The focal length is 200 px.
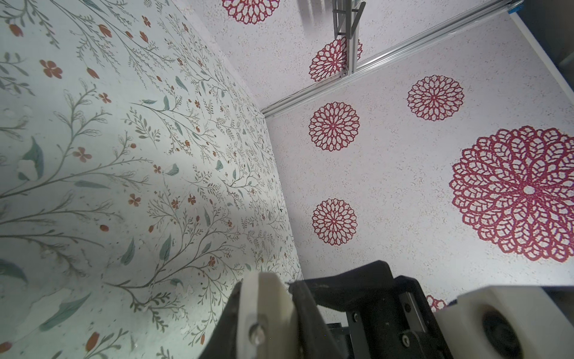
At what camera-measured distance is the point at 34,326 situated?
13.6 centimetres

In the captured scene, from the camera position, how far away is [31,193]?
153mm

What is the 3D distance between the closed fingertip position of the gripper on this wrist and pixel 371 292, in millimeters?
111

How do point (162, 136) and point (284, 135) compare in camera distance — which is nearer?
point (162, 136)

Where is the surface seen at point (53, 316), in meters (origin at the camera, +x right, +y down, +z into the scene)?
(-0.157, 0.095, 0.145)

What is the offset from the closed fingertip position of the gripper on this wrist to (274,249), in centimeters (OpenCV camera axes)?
(1.3, 14.1, 47.4)

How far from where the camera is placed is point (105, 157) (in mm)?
213

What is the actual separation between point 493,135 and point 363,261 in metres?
0.575

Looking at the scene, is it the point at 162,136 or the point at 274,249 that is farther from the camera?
the point at 274,249

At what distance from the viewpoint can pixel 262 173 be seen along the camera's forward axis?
66.0 cm

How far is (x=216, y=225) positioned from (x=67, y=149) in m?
0.220

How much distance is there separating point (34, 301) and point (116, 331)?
0.219ft

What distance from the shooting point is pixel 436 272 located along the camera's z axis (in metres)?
0.653

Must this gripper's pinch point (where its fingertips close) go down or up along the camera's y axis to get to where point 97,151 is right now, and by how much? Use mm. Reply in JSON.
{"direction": "up", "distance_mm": 76}

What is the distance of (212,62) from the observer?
54.8 cm

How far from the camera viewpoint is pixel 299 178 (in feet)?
2.879

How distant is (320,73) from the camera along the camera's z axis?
0.838 metres

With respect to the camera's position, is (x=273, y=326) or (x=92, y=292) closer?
(x=273, y=326)

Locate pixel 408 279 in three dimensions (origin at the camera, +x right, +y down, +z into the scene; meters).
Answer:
(0.114, 0.078, 0.164)

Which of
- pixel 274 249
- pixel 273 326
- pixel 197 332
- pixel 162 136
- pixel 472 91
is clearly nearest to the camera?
pixel 273 326

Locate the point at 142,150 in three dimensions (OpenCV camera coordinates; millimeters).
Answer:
(-164, -33, 258)

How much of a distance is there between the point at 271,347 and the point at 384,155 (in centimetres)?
84.3

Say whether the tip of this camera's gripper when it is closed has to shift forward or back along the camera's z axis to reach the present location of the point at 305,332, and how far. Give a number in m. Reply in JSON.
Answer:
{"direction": "back", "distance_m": 0.030}

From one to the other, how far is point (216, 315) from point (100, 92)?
0.308 metres

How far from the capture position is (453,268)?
0.639 meters

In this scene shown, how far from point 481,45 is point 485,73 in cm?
9.8

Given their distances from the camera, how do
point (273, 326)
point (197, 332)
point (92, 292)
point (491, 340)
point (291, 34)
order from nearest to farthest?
point (273, 326)
point (491, 340)
point (92, 292)
point (197, 332)
point (291, 34)
